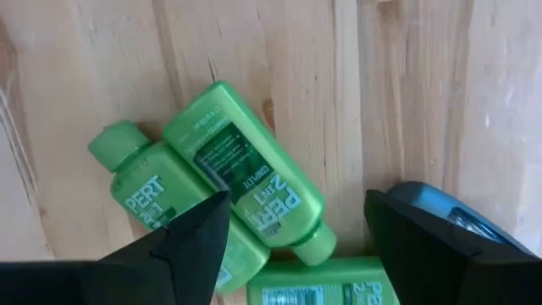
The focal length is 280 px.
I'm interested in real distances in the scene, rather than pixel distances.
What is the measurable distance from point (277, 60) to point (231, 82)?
24mm

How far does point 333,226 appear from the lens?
0.505 ft

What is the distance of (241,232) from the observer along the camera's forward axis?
129 millimetres

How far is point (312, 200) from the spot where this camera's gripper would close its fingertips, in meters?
0.016

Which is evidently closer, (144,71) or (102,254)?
(144,71)

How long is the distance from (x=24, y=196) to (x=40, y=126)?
41mm

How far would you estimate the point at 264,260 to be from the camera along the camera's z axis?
13.4 centimetres

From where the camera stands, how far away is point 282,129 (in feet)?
0.456

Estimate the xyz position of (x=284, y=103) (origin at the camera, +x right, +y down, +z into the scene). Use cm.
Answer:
(0.4, -2.4, 13.6)

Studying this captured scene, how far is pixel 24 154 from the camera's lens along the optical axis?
0.457 ft

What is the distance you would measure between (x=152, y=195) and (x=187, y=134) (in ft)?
0.105

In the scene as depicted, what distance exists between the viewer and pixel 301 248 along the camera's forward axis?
13.3 centimetres

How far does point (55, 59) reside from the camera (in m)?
0.127

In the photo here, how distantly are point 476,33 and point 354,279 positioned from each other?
0.133 m

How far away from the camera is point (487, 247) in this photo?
2.43 inches

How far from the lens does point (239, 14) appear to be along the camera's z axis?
0.124 metres

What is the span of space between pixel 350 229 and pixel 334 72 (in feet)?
0.281

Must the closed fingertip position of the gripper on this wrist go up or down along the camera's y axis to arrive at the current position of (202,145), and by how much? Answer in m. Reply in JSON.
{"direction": "up", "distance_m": 0.022}

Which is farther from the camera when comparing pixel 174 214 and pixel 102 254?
pixel 102 254

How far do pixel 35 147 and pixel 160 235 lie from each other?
120 mm

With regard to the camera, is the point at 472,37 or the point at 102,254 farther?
the point at 102,254

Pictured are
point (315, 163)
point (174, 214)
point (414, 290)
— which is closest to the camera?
point (414, 290)

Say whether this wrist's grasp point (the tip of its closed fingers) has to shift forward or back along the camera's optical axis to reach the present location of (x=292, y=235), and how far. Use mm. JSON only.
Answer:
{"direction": "forward", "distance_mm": 20}

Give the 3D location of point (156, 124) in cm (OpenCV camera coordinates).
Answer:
(-6.0, -1.4, 13.6)

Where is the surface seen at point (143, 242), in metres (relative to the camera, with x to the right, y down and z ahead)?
(-0.031, 0.021, 0.064)

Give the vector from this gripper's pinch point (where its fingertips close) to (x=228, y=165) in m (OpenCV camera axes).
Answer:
(-0.031, -0.013, 0.008)

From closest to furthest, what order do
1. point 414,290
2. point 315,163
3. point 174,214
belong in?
point 414,290 → point 174,214 → point 315,163
